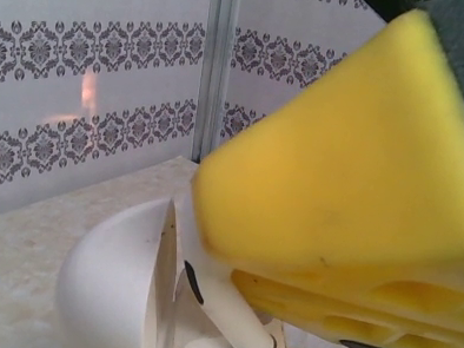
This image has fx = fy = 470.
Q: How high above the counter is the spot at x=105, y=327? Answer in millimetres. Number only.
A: 284
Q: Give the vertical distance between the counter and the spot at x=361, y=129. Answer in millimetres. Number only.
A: 314
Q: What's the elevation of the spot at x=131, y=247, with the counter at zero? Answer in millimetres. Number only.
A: 288
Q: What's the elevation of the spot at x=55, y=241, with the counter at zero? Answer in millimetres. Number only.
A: 0
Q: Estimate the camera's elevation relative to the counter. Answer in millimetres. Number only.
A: 329
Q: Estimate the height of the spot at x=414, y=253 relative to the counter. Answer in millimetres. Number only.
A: 305
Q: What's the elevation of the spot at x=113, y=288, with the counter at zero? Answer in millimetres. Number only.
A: 287
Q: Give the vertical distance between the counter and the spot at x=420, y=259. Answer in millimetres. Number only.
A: 304
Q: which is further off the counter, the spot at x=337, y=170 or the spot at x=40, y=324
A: spot at x=337, y=170
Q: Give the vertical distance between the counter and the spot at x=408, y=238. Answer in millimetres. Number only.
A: 306
